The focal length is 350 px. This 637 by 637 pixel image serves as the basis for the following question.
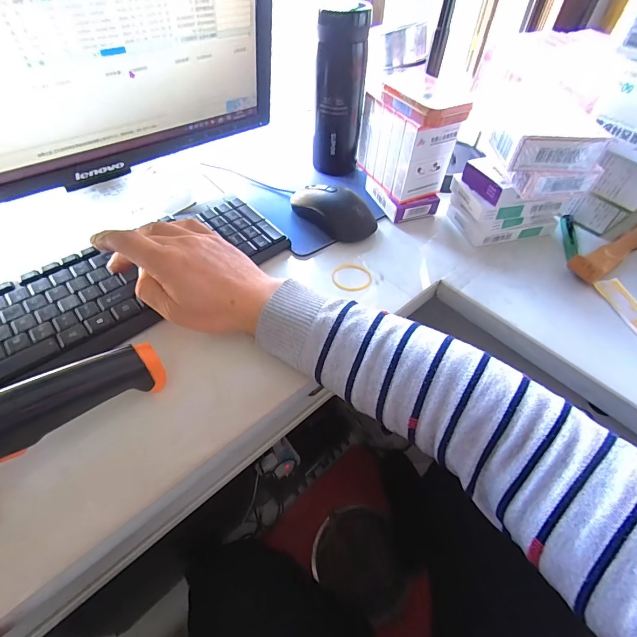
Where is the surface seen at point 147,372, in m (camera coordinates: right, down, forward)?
(-0.128, 0.040, 0.262)

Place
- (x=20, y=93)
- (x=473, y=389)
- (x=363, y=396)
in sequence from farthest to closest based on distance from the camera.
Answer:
(x=20, y=93)
(x=363, y=396)
(x=473, y=389)

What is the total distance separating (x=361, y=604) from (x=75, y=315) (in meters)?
0.81

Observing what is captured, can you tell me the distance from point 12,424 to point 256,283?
183 millimetres

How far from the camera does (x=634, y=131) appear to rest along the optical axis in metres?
0.32

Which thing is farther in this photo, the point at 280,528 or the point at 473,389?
the point at 280,528

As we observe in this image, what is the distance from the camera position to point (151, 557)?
712 mm

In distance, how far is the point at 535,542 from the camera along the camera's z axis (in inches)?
7.97

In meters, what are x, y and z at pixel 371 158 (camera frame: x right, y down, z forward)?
(0.077, -0.234, 0.512)

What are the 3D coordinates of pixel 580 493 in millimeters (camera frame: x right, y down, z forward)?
(143, 95, 192)

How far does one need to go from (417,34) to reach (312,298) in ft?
1.45

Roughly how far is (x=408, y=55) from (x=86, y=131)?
42.5 centimetres

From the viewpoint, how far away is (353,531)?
832 mm

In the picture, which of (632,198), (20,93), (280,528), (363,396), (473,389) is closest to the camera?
(473,389)

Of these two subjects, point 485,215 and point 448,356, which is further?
point 485,215

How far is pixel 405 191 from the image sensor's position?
40.7 cm

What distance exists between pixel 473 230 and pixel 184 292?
32.3 cm

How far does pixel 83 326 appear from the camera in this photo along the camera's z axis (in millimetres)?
307

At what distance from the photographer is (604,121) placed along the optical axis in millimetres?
330

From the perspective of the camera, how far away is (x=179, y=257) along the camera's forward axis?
0.27 m

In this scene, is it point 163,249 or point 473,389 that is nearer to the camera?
point 473,389

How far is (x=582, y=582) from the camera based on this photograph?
0.18 m

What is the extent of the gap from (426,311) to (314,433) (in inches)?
22.98
